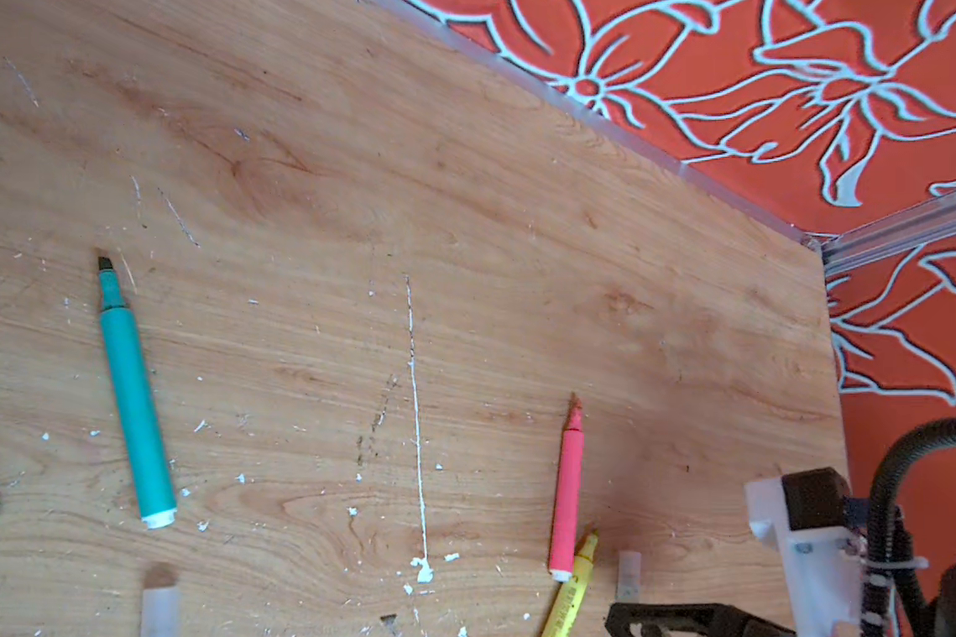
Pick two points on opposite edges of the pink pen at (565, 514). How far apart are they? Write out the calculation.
Physical size ≈ 12.2 cm
Opposite edges: (558, 581), (579, 401)
Size in the image = √((579 - 558)² + (581 - 401)²) = 181 px
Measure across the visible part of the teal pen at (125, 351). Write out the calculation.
Physical size ≈ 12.5 cm
Opposite edges: (105, 256), (162, 526)
Size in the image = √((162 - 105)² + (526 - 256)²) = 276 px
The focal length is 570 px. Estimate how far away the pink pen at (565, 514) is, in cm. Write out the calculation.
Distance from the camera = focal length · physical size / size in the image = 570 · 12.2 / 181 = 38.4 cm
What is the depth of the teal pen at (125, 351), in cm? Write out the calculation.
Distance from the camera = focal length · physical size / size in the image = 570 · 12.5 / 276 = 25.8 cm
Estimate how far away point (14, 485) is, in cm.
24.7
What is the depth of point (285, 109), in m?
0.35
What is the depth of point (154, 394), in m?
0.28
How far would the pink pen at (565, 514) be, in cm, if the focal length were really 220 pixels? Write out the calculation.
Distance from the camera = focal length · physical size / size in the image = 220 · 12.2 / 181 = 14.8 cm
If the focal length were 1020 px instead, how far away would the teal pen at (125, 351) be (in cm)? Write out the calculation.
Distance from the camera = focal length · physical size / size in the image = 1020 · 12.5 / 276 = 46.2 cm
